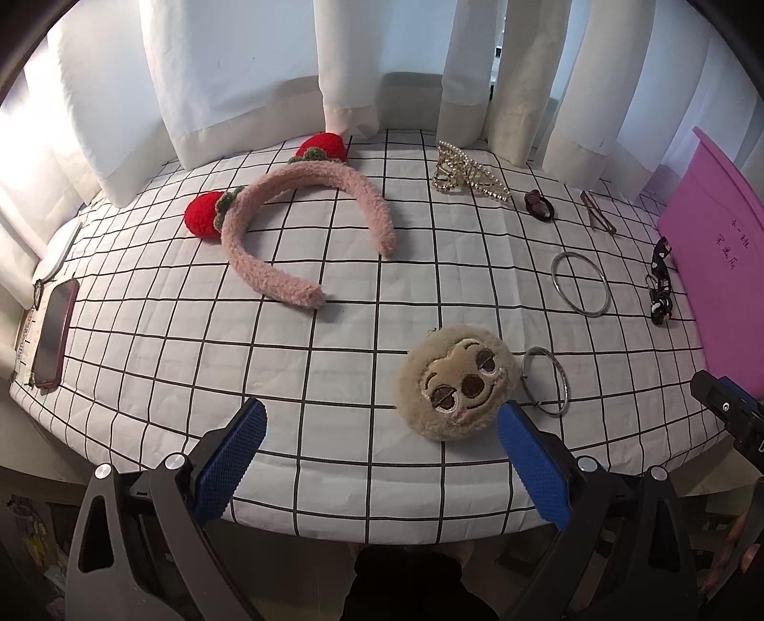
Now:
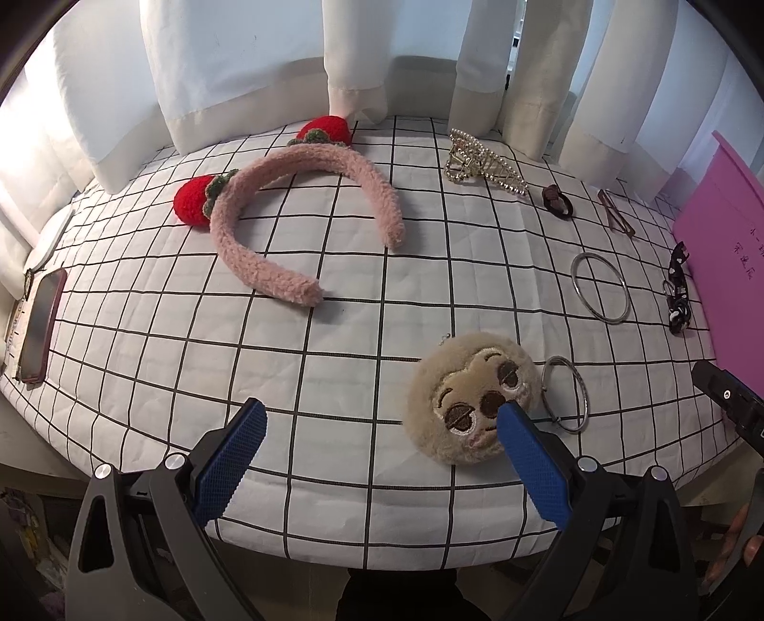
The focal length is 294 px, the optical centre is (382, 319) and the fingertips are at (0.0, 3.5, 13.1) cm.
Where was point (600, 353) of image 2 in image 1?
[579, 343]
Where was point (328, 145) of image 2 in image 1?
[325, 162]
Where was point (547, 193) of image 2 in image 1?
[529, 198]
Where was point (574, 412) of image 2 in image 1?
[554, 397]
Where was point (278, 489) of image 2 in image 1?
[288, 470]
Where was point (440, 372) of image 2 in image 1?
[426, 359]
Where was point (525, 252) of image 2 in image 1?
[507, 254]
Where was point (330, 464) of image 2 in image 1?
[334, 445]
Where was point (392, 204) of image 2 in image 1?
[384, 216]
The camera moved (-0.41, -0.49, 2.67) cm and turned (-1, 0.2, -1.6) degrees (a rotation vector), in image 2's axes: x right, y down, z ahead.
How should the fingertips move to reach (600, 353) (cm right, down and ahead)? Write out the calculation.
Same point in image 1: (579, 343)
Lens distortion: too large to triangulate
Estimated depth ≈ 18.1 cm
Right of the camera ≈ 17.0 cm
Down from the camera ≈ 2.6 cm
From the fingertips = (right, down, depth) - fingertips = (17.0, 2.6, 18.1) - (0.0, 3.5, 13.1) = (17.0, -0.9, 5.0) cm
Between the fingers? no
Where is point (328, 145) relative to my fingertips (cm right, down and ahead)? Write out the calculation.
Same point in image 1: (325, 162)
Lens distortion: too large to triangulate
Estimated depth ≈ 22.7 cm
Right of the camera ≈ -4.8 cm
Down from the camera ≈ -15.6 cm
From the fingertips = (right, down, depth) - fingertips = (-4.8, -15.6, 22.7) - (0.0, 3.5, 13.1) = (-4.8, -19.1, 9.6) cm
Between the fingers? no
